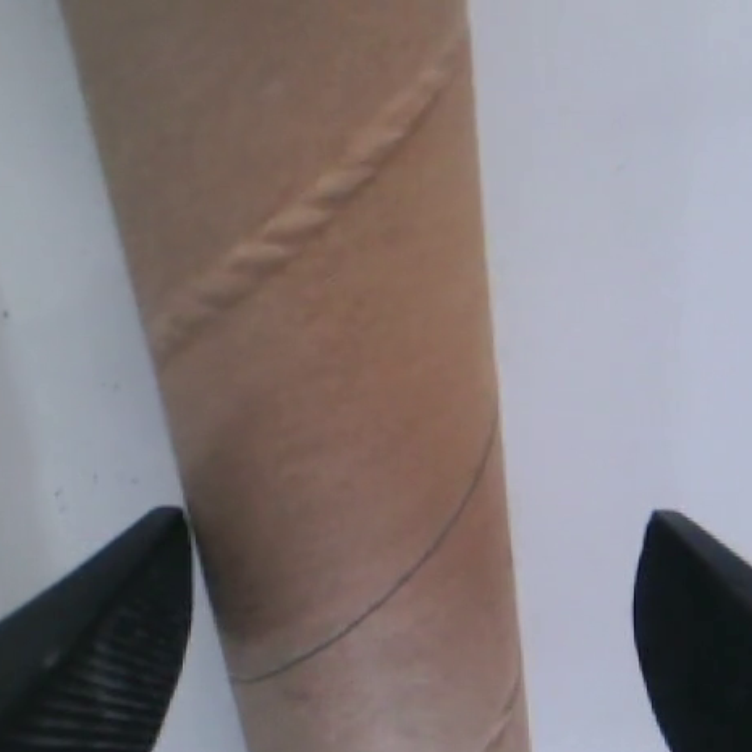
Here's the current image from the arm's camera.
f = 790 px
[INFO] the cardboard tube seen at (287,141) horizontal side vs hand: Left.
